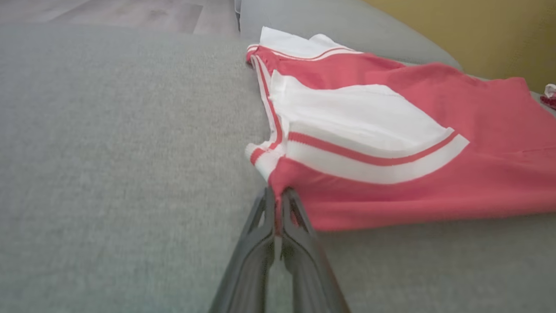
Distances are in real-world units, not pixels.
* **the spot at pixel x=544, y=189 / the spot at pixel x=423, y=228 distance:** 11.4 centimetres
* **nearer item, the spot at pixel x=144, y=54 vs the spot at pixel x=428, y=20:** the spot at pixel x=144, y=54
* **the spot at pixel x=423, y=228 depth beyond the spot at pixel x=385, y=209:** 2.2 centimetres
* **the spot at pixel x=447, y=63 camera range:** 63.4 centimetres
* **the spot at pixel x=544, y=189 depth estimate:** 17.3 centimetres
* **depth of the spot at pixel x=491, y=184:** 16.4 centimetres
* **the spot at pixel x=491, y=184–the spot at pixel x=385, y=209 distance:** 10.0 centimetres
